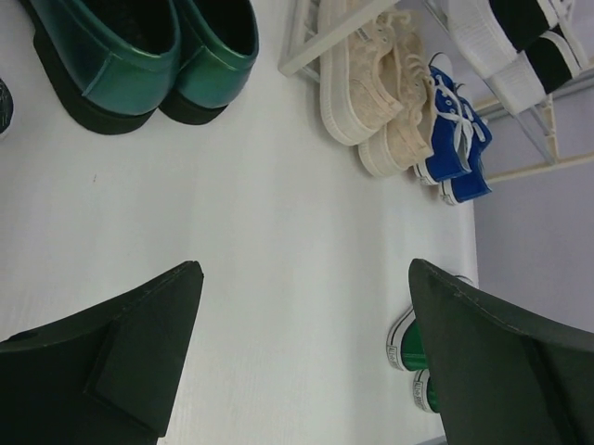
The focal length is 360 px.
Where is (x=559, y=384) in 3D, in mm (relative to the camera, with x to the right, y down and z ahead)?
(43, 27, 60)

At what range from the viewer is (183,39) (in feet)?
0.953

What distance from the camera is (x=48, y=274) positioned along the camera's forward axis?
267mm

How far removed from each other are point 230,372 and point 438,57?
62.1 centimetres

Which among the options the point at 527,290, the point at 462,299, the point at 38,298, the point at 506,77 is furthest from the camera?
the point at 527,290

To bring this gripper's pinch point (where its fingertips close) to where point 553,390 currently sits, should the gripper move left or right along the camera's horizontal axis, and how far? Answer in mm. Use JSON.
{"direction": "right", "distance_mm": 42}

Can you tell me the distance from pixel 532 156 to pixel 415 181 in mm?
349

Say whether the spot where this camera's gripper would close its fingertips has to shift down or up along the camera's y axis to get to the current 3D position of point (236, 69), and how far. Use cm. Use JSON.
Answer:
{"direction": "up", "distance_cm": 14.8}

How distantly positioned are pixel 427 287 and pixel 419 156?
0.402m

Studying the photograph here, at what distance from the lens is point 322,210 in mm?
478

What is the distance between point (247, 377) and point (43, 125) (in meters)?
0.288

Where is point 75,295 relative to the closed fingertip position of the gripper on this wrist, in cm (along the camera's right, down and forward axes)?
(-17.5, 3.6, 12.8)

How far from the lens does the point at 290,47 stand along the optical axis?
46.3 cm

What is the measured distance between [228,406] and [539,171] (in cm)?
61.1

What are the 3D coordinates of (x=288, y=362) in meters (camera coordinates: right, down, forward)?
(-0.015, 0.155, 0.402)

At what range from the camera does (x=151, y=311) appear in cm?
10.2

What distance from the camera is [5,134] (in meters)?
0.244

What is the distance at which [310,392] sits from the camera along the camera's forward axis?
1.369ft

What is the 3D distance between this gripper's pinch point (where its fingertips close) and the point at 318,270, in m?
0.310

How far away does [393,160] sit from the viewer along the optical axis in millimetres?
502

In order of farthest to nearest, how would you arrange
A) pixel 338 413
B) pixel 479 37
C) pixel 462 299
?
pixel 338 413
pixel 479 37
pixel 462 299

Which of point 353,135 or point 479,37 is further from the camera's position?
point 353,135

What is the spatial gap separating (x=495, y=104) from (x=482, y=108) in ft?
0.080

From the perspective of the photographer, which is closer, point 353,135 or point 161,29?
point 161,29

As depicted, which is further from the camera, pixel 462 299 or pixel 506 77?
pixel 506 77

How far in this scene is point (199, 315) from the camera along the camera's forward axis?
0.341 metres

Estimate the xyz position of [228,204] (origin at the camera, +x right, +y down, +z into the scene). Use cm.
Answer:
(-7.7, -2.0, 38.3)
